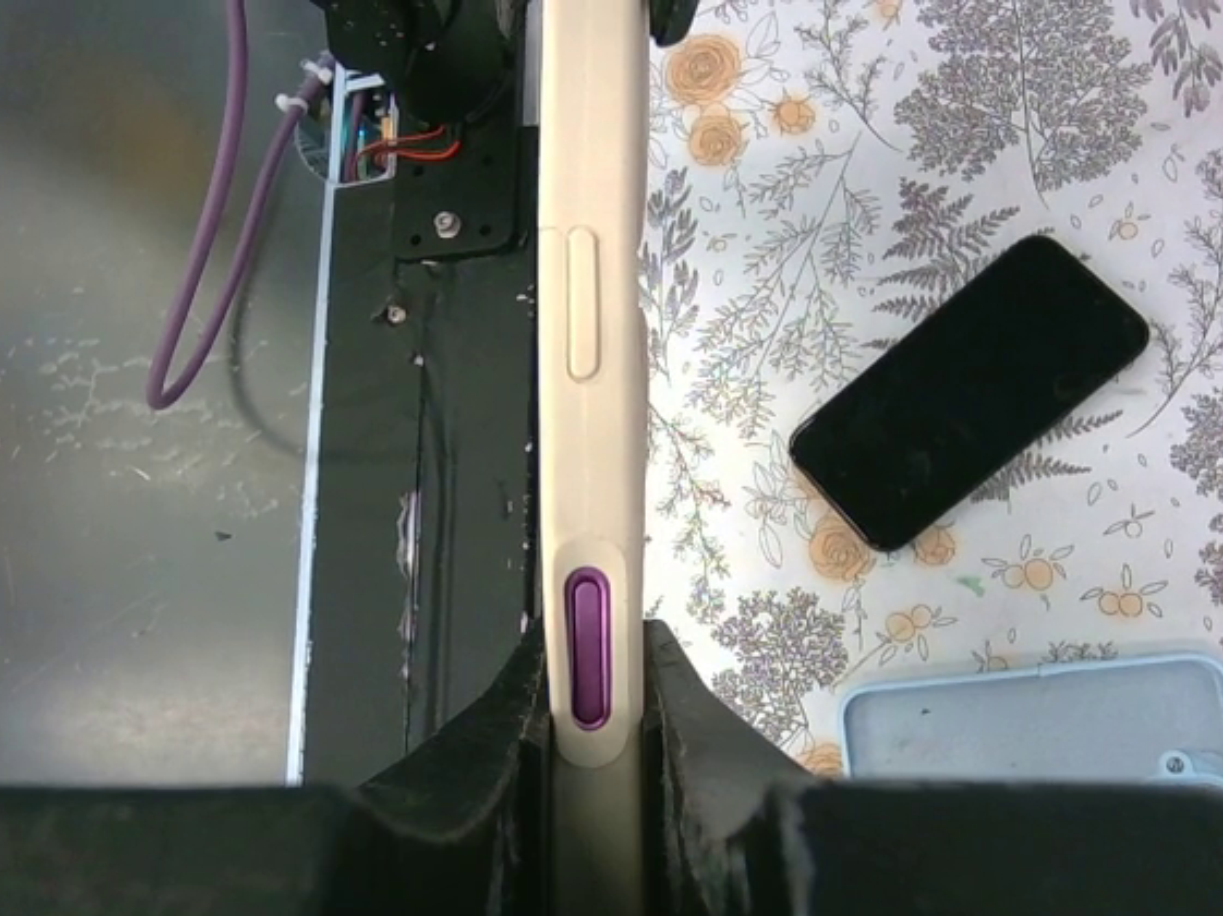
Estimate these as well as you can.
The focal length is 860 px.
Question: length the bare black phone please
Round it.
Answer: Roughly 15 centimetres

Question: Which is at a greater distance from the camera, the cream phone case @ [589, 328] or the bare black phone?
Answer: The bare black phone

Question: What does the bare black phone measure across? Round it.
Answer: Roughly 7 centimetres

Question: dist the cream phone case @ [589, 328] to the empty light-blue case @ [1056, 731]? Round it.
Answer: Roughly 33 centimetres

